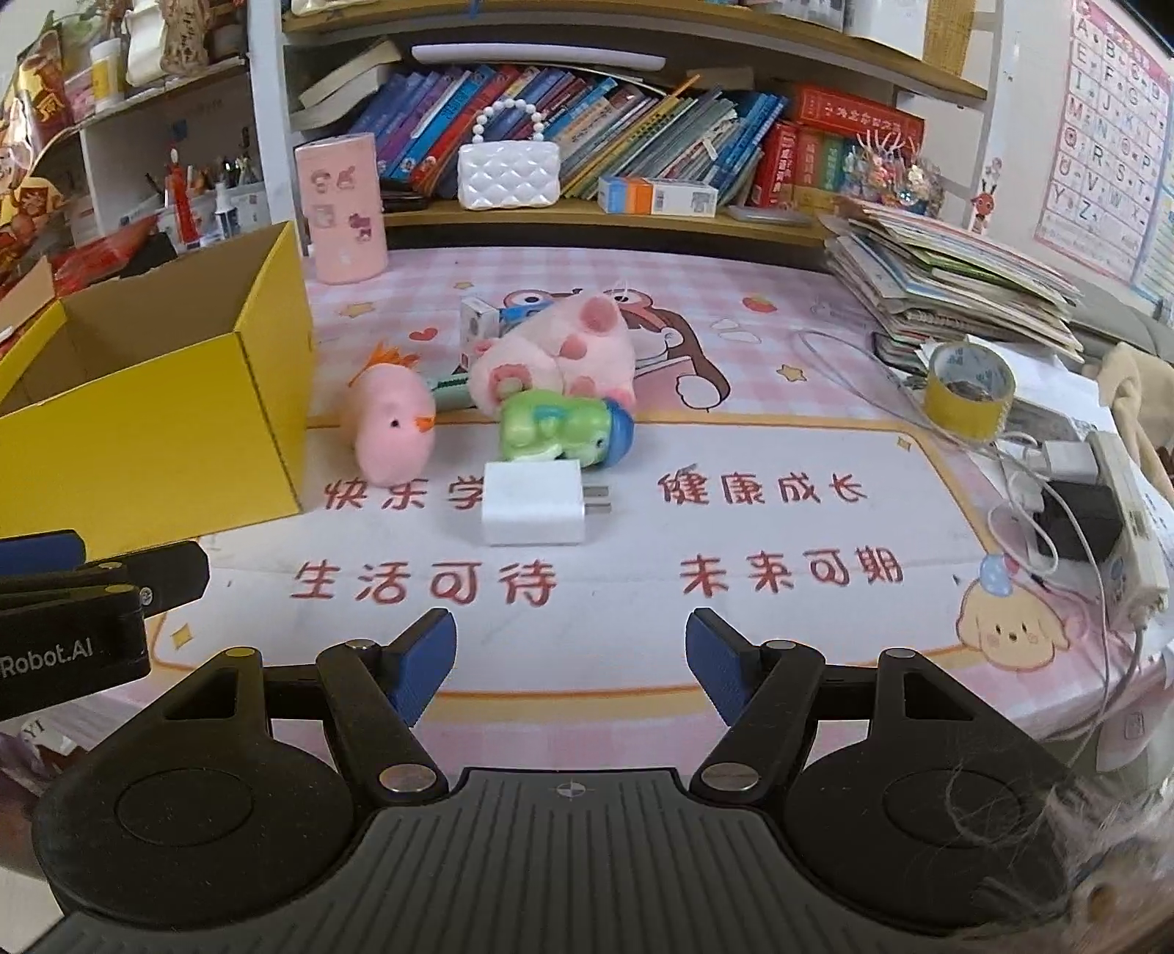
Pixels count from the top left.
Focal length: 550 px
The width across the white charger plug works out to 4.4 centimetres.
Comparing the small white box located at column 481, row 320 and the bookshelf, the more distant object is the bookshelf.
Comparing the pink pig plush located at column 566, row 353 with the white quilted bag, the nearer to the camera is the pink pig plush.
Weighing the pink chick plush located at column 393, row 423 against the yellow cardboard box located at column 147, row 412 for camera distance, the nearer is the yellow cardboard box.
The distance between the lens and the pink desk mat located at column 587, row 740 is 20.6 centimetres.
